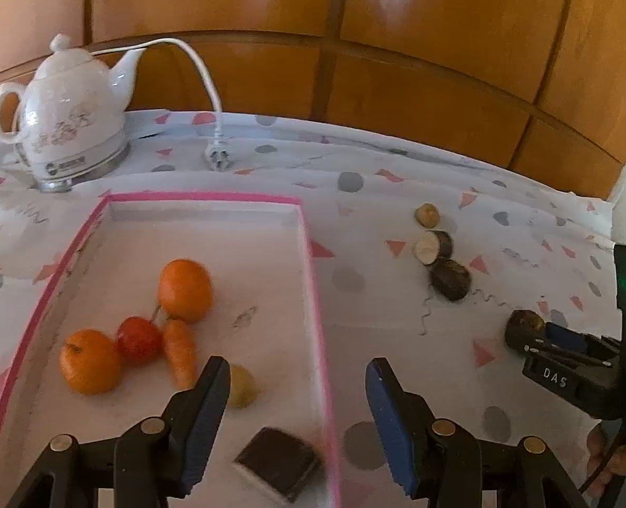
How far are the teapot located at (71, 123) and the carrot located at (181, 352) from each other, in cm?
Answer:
31 cm
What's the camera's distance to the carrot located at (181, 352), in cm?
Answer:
17 cm
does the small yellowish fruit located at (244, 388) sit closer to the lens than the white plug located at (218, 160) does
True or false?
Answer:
True
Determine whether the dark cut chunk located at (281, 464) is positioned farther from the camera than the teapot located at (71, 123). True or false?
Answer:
False
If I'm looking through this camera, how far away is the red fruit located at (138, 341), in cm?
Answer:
16 cm
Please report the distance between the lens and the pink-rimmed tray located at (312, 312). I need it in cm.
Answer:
20 cm
